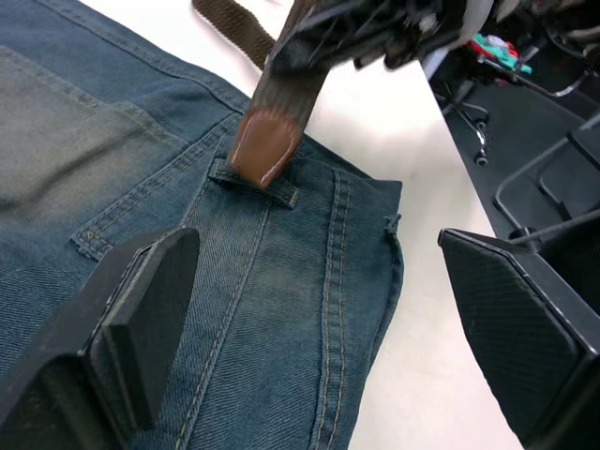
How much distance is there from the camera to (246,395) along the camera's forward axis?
0.158 metres

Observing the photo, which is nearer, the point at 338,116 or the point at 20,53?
the point at 20,53

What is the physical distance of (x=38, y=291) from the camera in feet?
0.506

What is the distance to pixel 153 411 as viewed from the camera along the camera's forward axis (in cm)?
7.0

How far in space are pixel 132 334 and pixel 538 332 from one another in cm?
7.0

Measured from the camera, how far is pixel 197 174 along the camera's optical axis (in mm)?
224

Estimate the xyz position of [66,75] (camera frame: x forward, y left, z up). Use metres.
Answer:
(0.247, 0.157, 0.101)

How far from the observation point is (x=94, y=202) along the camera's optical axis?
19.3 cm

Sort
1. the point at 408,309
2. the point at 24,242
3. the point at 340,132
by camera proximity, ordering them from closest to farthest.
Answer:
1. the point at 24,242
2. the point at 408,309
3. the point at 340,132

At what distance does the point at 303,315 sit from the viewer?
195 mm

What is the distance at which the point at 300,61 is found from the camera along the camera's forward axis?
0.178m

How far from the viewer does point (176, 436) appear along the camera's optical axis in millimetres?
139

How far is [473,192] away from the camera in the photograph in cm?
31.4

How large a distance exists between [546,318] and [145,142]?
0.738 feet

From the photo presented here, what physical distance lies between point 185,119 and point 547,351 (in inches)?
9.50

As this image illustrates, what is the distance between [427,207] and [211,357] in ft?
0.645

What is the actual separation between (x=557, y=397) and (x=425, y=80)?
0.418m

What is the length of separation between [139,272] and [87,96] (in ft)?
0.727

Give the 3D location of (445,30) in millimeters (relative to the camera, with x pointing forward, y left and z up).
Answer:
(178, -72, 94)

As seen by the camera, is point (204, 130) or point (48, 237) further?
point (204, 130)

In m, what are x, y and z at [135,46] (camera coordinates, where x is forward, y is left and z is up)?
(0.285, 0.126, 0.138)

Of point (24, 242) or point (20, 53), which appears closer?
point (24, 242)

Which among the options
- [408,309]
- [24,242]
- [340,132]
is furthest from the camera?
[340,132]
